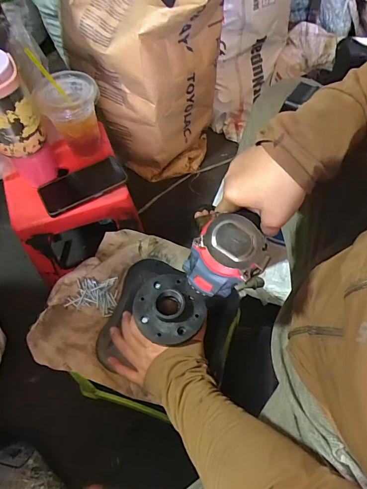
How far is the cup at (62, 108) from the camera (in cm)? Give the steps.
Edges: (25, 47), (93, 154)
Actual span ≈ 23.7 cm
Span in the image = sqrt((93 - 25)^2 + (154 - 47)^2) = 127 px
Focal length ≈ 340 px
Distance from the camera = focal length * actual span / span in the image = 340 * 23.7 / 127 = 63.4 cm
